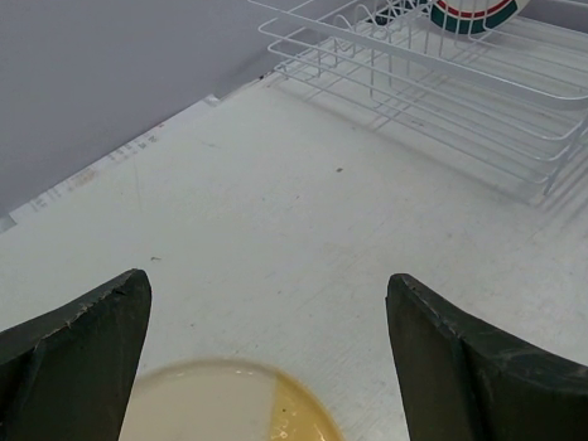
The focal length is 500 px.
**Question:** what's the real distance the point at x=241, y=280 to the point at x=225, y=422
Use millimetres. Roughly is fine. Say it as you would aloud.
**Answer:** One hundred twenty-seven millimetres

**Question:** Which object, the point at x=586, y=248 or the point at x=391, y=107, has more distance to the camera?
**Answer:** The point at x=391, y=107

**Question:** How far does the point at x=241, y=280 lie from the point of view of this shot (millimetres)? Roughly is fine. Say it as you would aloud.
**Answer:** Four hundred thirty-four millimetres

